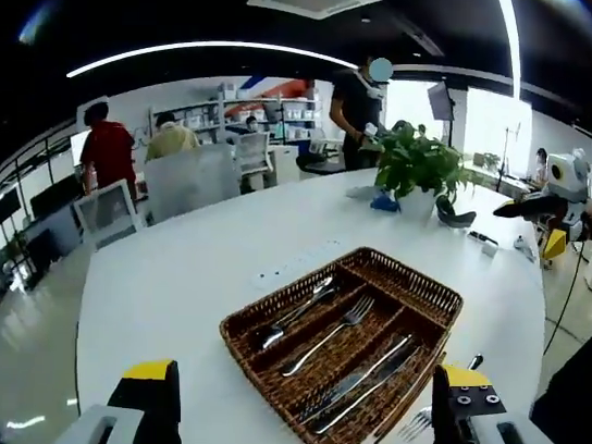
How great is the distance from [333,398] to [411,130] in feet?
2.741

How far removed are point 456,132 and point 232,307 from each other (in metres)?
5.582

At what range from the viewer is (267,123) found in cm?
426.9

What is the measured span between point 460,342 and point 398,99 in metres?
5.805

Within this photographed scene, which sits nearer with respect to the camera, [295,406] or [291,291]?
[295,406]

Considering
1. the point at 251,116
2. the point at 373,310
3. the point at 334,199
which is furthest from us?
the point at 251,116

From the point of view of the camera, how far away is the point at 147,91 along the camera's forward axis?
3306 millimetres

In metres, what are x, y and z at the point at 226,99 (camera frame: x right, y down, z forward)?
(-1.461, -2.622, 4.214)

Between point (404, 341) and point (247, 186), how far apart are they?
3.114 meters

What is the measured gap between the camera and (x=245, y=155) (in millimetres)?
2742

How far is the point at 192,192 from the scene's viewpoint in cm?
105.0

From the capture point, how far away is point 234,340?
0.317 m

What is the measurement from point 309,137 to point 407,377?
17.955ft

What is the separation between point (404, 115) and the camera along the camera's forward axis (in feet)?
15.127

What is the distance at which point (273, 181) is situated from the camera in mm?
3095

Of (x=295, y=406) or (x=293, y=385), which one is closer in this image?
(x=295, y=406)

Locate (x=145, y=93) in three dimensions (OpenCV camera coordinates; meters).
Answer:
(-2.966, -2.671, 3.288)

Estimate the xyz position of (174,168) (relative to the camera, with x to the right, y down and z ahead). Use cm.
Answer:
(-58.8, -27.9, 99.0)

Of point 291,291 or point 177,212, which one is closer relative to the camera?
point 291,291

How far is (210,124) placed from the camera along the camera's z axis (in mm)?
4269

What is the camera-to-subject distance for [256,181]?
323.9cm

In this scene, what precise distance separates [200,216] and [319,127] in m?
5.232

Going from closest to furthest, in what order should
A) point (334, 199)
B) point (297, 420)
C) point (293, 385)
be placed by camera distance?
point (297, 420), point (293, 385), point (334, 199)
